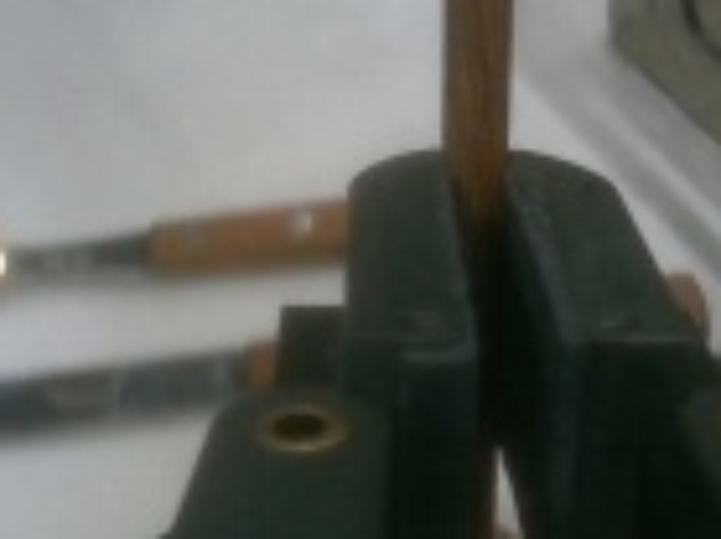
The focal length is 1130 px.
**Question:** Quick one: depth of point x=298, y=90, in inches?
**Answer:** 11.8 in

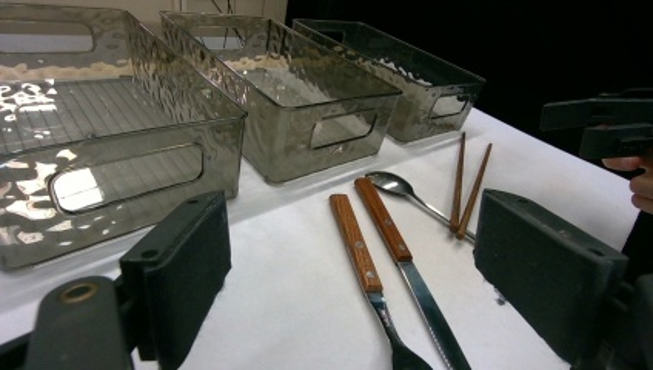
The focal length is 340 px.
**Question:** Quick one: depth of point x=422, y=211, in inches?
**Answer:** 12.5 in

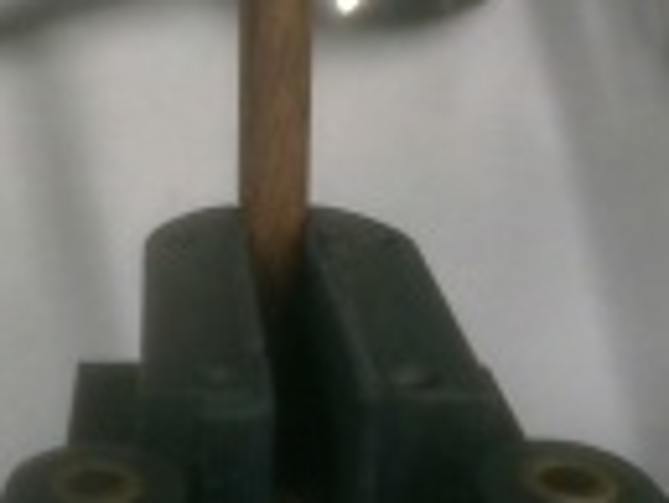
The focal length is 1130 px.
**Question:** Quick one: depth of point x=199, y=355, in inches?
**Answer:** 3.0 in

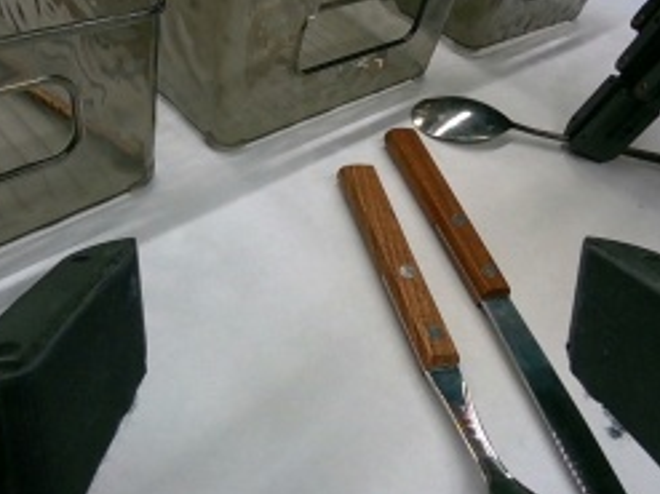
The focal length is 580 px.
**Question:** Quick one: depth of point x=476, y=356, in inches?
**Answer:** 8.3 in

